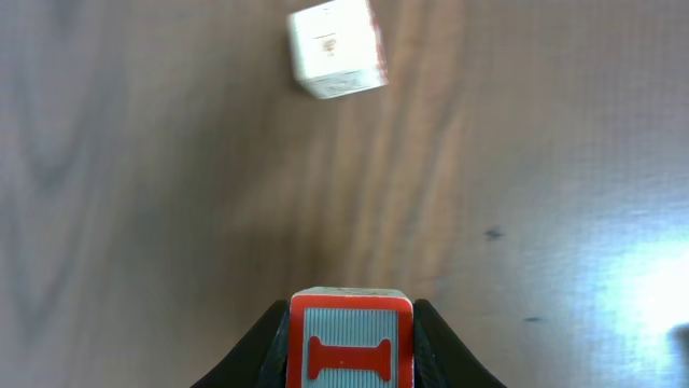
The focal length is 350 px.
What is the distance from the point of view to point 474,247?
15.0 cm

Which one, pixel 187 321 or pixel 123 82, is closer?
pixel 187 321

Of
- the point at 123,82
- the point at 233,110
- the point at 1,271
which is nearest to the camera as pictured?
the point at 233,110

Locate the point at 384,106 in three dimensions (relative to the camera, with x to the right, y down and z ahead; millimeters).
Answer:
(17, -41, 163)

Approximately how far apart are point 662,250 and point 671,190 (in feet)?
0.076

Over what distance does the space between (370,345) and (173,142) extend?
0.546ft

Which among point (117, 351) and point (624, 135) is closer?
point (624, 135)

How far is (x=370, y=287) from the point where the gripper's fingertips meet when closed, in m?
0.068

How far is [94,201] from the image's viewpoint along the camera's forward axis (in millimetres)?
210

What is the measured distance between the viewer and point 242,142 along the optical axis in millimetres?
183

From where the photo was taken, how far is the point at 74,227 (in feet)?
0.698

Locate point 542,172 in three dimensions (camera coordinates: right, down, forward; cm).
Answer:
(8.1, -0.9, 14.4)

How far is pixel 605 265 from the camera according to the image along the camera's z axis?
0.136 meters

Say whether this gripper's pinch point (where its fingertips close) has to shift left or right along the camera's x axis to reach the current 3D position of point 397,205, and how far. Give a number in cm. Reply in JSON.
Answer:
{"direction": "right", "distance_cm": 2.4}

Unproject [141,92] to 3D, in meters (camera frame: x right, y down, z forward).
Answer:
(-0.121, -0.060, 0.203)

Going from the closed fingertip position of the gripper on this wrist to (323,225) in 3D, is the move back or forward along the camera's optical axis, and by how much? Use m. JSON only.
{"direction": "forward", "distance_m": 0.074}

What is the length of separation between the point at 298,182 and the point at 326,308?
0.098m

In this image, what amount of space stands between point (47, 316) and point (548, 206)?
28.8 centimetres

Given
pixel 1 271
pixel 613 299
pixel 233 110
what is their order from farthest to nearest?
1. pixel 1 271
2. pixel 233 110
3. pixel 613 299

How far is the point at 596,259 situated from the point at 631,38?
0.291 ft

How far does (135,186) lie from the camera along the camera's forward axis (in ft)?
0.661

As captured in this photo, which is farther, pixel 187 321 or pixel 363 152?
pixel 187 321

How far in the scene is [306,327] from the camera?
83mm

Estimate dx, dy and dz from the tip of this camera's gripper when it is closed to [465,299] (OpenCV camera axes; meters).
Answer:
(0.052, 0.011, 0.055)

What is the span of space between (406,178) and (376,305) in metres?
0.085

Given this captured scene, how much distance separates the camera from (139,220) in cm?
19.9

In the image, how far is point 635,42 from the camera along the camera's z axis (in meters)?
0.137
